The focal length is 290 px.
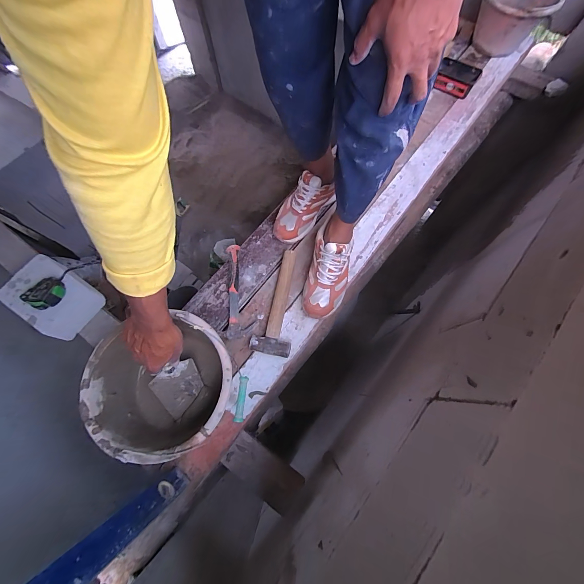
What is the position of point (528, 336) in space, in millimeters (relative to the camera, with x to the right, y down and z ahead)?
(316, 59, 384)

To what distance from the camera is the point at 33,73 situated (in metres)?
0.197

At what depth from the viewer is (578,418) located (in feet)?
0.786

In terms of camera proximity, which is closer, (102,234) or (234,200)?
(102,234)

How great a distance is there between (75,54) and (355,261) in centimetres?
72.0

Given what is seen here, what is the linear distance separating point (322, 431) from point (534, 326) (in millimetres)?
1261

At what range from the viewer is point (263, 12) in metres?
0.412

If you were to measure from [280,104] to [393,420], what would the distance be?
675mm

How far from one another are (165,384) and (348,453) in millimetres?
472

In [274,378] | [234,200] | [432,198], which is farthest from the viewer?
[234,200]

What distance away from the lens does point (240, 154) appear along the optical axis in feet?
7.872

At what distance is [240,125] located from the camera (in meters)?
2.467

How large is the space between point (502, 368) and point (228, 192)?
7.269ft

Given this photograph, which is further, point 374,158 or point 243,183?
point 243,183

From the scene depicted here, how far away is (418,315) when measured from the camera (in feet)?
3.729

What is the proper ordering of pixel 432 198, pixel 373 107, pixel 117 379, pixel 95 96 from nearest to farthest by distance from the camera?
1. pixel 95 96
2. pixel 373 107
3. pixel 117 379
4. pixel 432 198

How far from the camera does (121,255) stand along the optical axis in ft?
1.092

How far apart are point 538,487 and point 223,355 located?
0.470 metres

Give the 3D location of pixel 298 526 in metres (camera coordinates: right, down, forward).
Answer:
(0.016, 0.531, 0.651)

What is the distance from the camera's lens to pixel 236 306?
0.783 m

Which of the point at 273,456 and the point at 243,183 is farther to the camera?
the point at 243,183

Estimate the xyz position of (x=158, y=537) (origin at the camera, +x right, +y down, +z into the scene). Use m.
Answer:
(-0.328, 0.606, 0.710)

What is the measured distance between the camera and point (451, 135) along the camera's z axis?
3.192 ft
